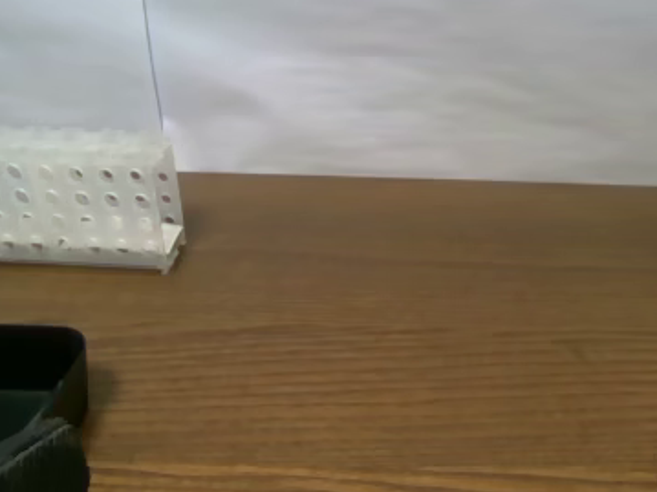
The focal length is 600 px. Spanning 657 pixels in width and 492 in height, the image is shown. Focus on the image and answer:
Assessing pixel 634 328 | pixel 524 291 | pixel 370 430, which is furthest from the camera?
pixel 524 291

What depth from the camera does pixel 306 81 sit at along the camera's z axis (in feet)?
1.94

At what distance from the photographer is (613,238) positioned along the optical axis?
0.52 m

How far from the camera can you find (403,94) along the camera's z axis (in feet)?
1.94

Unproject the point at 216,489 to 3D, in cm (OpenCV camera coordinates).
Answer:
(-5.5, 12.0, 29.2)

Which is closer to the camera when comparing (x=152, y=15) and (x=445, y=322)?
(x=445, y=322)

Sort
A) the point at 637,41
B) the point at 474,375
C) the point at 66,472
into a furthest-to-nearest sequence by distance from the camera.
the point at 637,41
the point at 474,375
the point at 66,472

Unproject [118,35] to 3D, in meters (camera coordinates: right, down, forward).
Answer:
(-0.194, -0.195, 0.579)

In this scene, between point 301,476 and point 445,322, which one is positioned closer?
point 301,476

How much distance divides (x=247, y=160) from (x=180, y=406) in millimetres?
343

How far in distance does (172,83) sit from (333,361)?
13.91 inches

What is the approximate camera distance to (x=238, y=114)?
0.61 m

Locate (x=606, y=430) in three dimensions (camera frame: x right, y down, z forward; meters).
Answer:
(0.157, 0.105, 0.322)

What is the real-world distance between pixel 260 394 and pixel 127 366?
8.8 centimetres

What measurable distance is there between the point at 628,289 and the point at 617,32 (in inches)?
10.15

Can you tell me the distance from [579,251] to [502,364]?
0.18 metres

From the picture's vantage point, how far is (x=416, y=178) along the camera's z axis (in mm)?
632

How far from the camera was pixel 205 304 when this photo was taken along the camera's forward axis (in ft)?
1.43

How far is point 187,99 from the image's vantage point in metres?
0.61

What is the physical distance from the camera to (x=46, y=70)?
1.966ft

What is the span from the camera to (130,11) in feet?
1.86

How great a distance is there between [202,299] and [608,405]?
0.925 feet

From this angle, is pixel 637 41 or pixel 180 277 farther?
pixel 637 41
